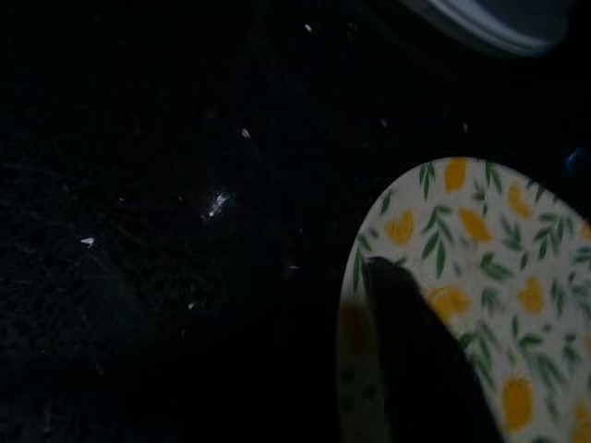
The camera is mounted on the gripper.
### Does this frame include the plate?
Yes

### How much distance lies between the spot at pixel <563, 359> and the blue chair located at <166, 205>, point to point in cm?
No blue chair visible

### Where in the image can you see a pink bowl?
Not in frame

